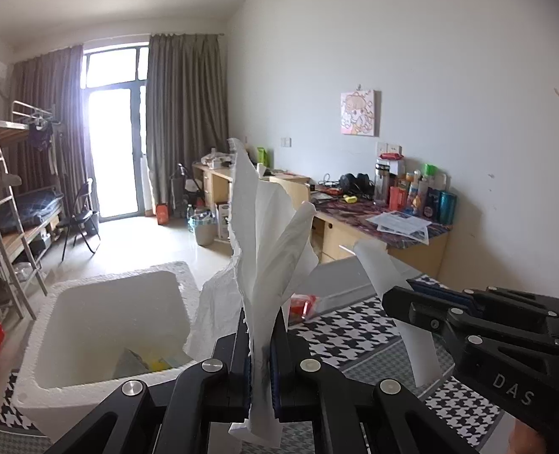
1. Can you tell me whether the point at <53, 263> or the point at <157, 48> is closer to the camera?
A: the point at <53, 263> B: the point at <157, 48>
A
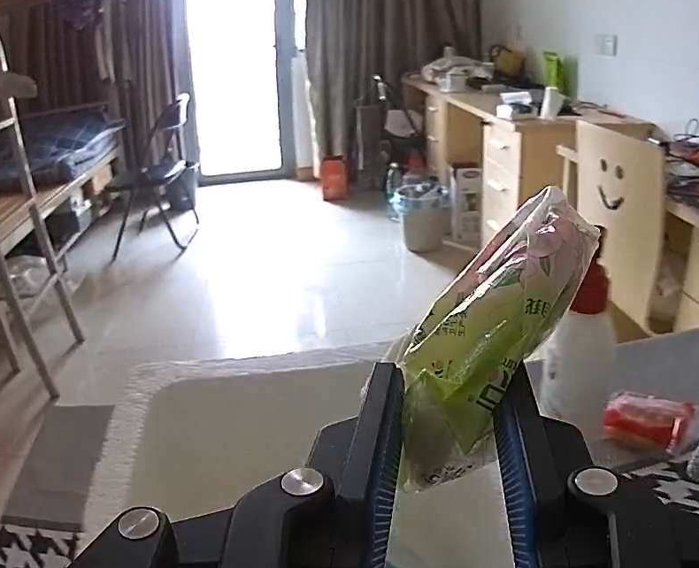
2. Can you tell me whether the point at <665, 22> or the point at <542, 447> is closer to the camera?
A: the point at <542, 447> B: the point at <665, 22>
A
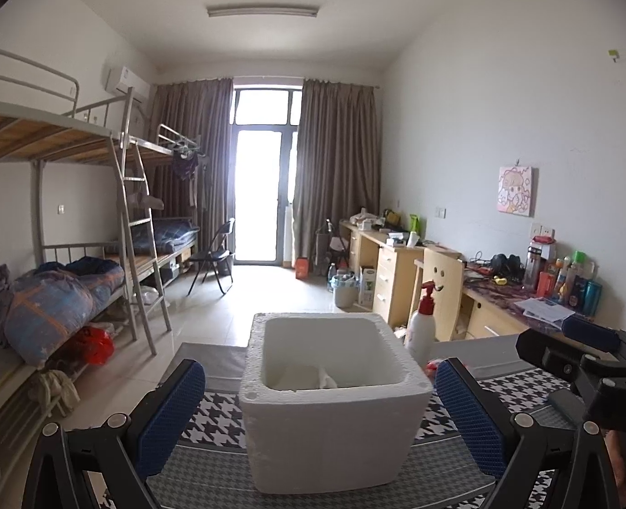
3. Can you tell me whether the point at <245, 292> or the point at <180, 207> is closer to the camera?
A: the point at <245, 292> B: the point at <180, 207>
A
